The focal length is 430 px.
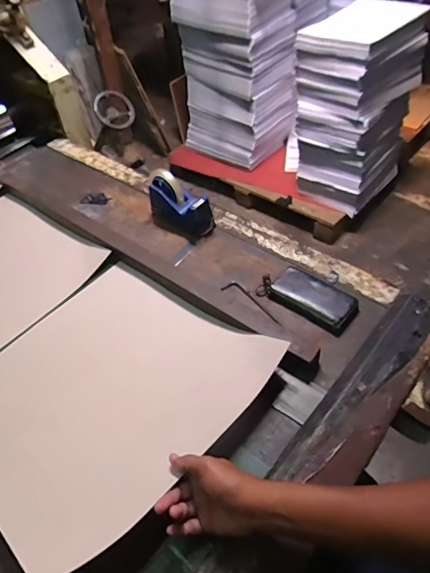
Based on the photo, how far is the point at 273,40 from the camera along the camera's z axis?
2182 mm

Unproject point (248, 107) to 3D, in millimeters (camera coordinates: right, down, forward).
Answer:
(171, -925, 2210)

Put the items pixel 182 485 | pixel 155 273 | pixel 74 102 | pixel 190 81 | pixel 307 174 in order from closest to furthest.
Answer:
1. pixel 182 485
2. pixel 155 273
3. pixel 74 102
4. pixel 307 174
5. pixel 190 81

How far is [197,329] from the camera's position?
0.773 metres

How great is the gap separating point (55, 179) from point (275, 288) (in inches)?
30.18

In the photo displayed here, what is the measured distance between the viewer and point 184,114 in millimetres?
2729

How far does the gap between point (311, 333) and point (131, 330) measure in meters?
0.332

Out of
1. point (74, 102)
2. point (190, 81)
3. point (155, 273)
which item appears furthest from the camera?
point (190, 81)

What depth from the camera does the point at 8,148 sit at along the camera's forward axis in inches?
52.52

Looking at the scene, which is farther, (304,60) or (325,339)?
(304,60)

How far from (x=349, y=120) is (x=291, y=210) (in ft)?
1.655

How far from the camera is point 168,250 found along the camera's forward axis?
936 millimetres

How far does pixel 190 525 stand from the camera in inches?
21.01

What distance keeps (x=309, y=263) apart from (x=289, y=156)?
183.9cm

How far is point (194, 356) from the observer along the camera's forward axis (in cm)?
75.8

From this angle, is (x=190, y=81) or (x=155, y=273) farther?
(x=190, y=81)

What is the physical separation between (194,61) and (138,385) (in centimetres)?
200.3

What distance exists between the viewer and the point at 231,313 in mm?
769

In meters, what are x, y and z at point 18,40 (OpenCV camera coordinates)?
(-0.567, -0.709, 1.235)

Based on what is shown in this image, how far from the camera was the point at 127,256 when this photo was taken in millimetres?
905

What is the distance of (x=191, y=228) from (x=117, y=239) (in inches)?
6.64

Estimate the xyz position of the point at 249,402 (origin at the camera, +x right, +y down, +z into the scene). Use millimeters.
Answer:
(58, 193, 718)

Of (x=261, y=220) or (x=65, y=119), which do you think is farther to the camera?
(x=261, y=220)
